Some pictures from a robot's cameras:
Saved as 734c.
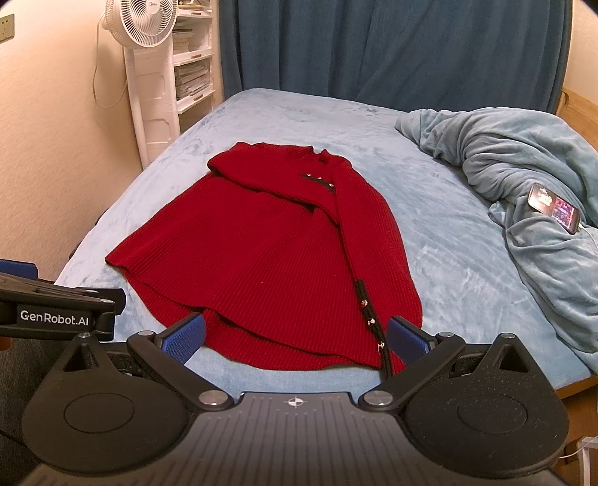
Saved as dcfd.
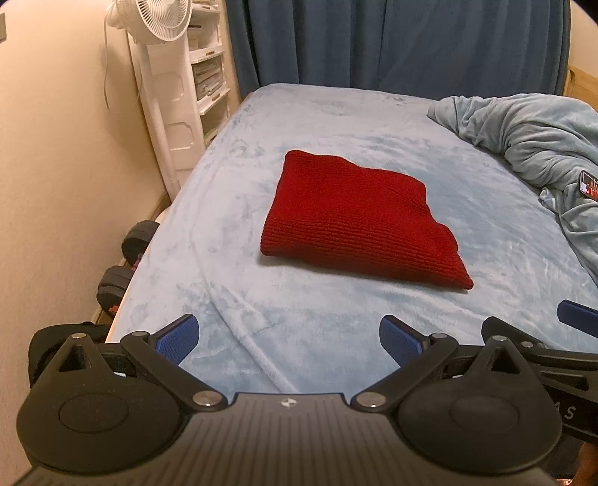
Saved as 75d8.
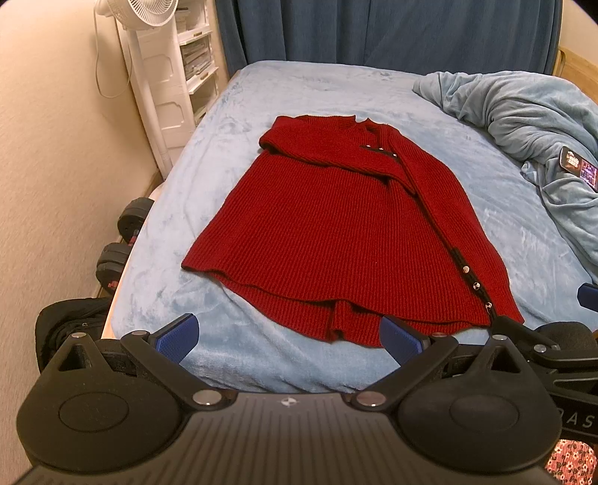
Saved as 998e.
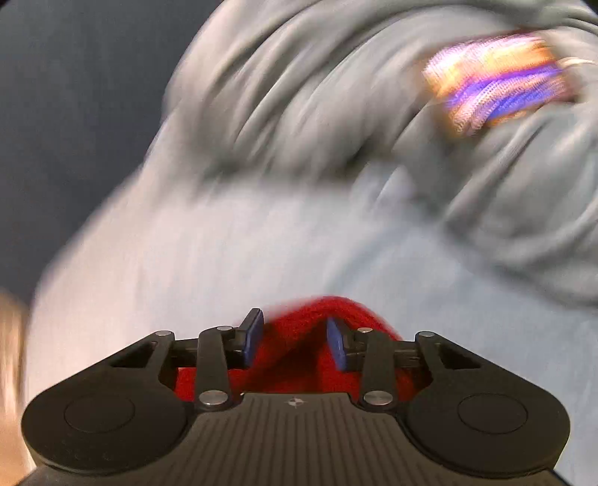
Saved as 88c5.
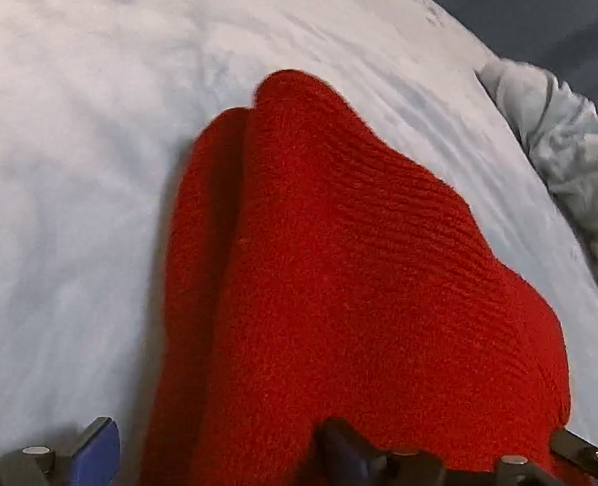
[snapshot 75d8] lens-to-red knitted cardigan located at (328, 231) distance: 43.6cm.
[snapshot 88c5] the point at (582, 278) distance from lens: 71.5cm.
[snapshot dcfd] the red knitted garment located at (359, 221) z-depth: 42.6cm.
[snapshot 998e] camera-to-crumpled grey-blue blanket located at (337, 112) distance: 24.4cm.
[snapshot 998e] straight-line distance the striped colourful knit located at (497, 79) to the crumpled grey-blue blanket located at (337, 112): 15.4cm.
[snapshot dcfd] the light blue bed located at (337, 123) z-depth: 90.8cm.
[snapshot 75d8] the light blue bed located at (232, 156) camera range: 64.1cm.
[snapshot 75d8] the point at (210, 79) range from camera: 124.7cm.
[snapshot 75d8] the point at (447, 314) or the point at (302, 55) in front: The point at (447, 314).
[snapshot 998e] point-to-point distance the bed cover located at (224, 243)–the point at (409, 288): 30.2cm.
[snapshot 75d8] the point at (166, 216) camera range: 51.5cm.
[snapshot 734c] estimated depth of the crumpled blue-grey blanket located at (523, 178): 55.1cm.
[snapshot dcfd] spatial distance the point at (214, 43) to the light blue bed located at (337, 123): 87.3cm.
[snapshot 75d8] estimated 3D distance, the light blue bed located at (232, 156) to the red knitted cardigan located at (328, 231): 35.0cm.
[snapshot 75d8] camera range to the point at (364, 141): 63.9cm.
